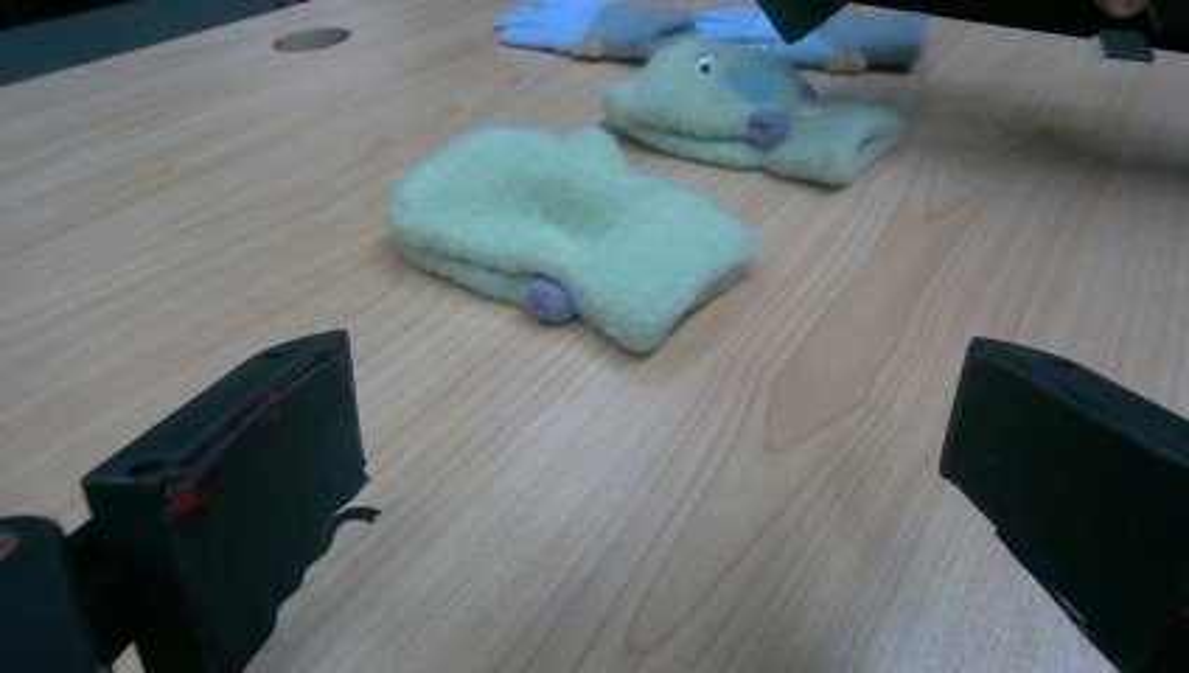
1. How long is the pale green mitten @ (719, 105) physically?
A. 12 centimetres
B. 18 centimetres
A. 12 centimetres
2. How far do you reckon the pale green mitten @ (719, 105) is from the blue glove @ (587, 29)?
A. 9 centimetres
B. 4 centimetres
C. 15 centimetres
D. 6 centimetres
C. 15 centimetres
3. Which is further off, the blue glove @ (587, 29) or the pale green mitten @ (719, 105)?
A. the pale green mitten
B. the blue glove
B. the blue glove
